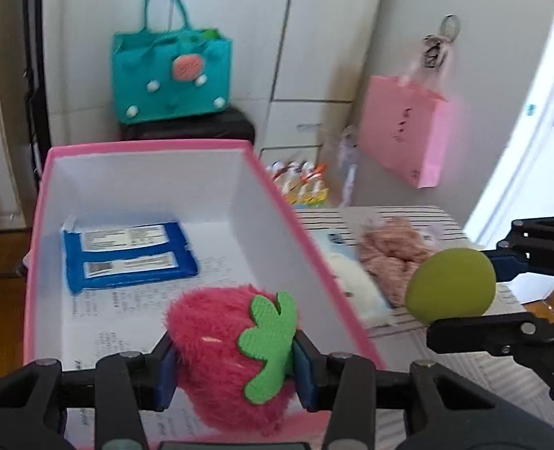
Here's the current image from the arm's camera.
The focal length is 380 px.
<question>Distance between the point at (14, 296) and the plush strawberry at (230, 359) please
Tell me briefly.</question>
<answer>Estimated: 119.3 cm.</answer>
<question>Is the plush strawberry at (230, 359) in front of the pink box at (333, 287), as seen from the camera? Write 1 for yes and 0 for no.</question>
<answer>1</answer>
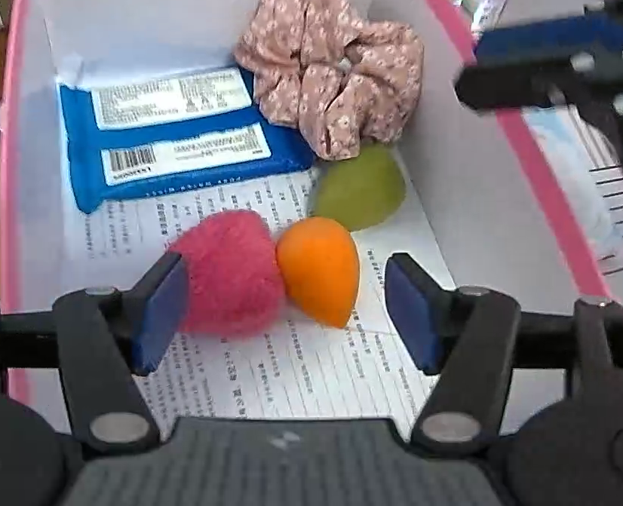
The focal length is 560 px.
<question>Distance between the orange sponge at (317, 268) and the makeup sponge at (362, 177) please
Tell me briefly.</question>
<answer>Estimated: 5.5 cm.</answer>
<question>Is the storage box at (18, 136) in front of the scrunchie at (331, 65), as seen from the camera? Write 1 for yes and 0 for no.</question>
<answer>1</answer>
